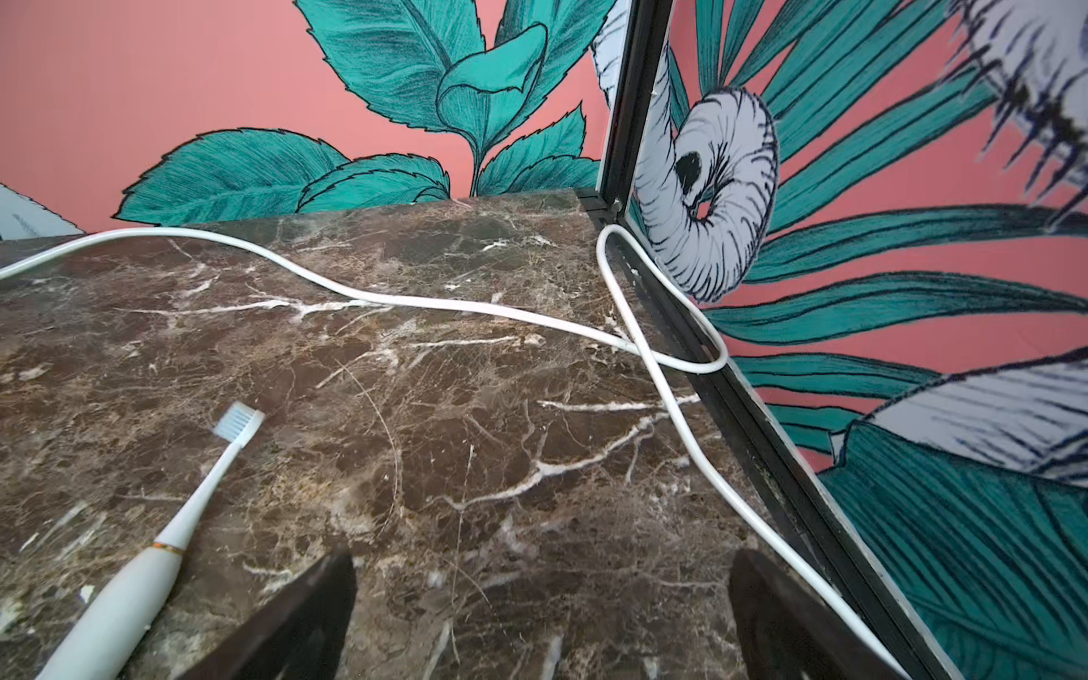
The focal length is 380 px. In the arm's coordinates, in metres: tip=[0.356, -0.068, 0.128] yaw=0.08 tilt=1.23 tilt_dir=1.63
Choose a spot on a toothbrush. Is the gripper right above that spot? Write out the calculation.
Toothbrush: pixel (148, 560)
Spot straight below the gripper: (527, 651)
Gap right in the image ≈ -0.178 m
Gap up in the image ≈ 0.026 m
Image right, in the arm's axes = (cos(yaw), sin(yaw)) = (cos(0.08), sin(0.08)) = (0.997, 0.080)
Image up, in the arm's axes = (-sin(yaw), cos(yaw)) = (-0.080, 0.997)
Move = gap right × image right + gap up × image up = -0.178 × (0.997, 0.080) + 0.026 × (-0.080, 0.997) = (-0.180, 0.012) m
Goal = tip + move = (0.356, -0.068) + (-0.180, 0.012) = (0.176, -0.056) m
Distance to move = √((-0.180)² + 0.012²) = 0.180 m
Lined up (within 0.02 m)? 0.180 ≥ 0.02, so no
